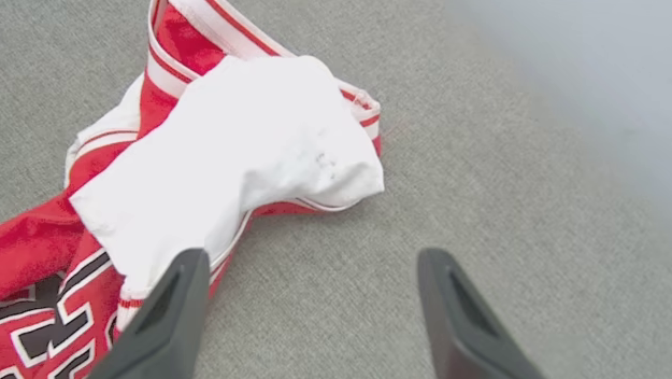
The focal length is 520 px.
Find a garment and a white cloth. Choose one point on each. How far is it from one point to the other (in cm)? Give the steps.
Garment: at (23, 310), depth: about 23.0 cm
White cloth: at (257, 143), depth: about 24.0 cm
Offset in the image plane: about 12.7 cm
Depth offset = 24.0 - 23.0 = 1.0 cm
Distance = sqrt(offset in the image plane^2 + depth offset^2) = sqrt(12.7^2 + 1.0^2) = 12.7 cm
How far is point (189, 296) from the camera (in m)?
0.096
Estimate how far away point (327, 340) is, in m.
0.275
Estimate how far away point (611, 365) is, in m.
0.314
